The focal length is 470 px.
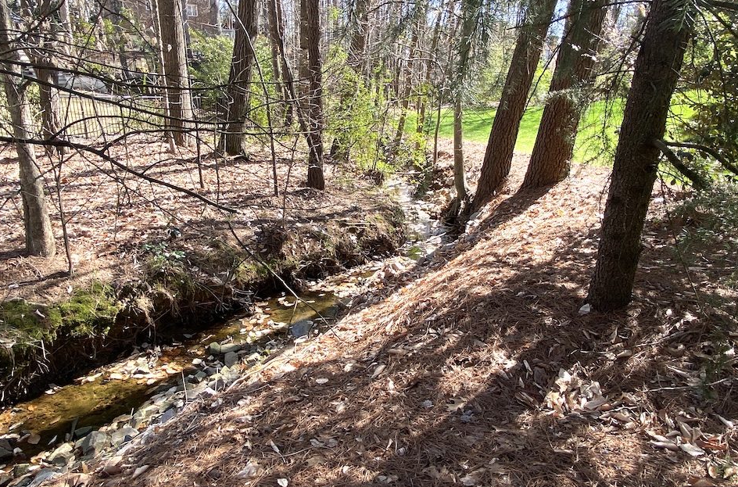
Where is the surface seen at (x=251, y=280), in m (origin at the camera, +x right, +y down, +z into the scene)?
(-1.63, 0.51, 6.56)

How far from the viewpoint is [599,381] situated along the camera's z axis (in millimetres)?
3046

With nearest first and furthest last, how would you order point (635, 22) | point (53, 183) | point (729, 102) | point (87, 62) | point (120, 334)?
point (87, 62) → point (729, 102) → point (635, 22) → point (120, 334) → point (53, 183)

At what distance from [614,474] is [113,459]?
10.6 ft

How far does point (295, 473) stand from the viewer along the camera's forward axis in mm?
2752

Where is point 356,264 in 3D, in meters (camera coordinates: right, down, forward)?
(-0.21, 0.35, 7.84)

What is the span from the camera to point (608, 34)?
5.87 metres

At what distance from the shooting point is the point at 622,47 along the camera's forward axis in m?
3.60

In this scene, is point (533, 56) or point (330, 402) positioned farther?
point (533, 56)

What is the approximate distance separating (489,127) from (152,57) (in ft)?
56.9

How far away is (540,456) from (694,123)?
3.42 metres

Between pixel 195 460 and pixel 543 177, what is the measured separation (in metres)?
6.36

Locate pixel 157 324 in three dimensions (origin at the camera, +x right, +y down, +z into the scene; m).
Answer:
(-2.54, 0.97, 5.70)

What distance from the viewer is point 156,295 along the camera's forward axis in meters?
5.67

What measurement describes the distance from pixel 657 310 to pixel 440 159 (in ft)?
35.3

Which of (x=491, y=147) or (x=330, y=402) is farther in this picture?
(x=491, y=147)

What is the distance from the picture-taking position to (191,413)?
388 centimetres

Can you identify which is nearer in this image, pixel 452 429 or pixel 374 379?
pixel 452 429

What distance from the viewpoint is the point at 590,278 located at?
4.04m

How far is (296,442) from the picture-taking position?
303 cm

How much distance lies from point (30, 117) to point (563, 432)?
5.64m

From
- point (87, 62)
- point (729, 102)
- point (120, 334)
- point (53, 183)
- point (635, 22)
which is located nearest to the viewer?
point (87, 62)

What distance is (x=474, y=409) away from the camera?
9.89 ft
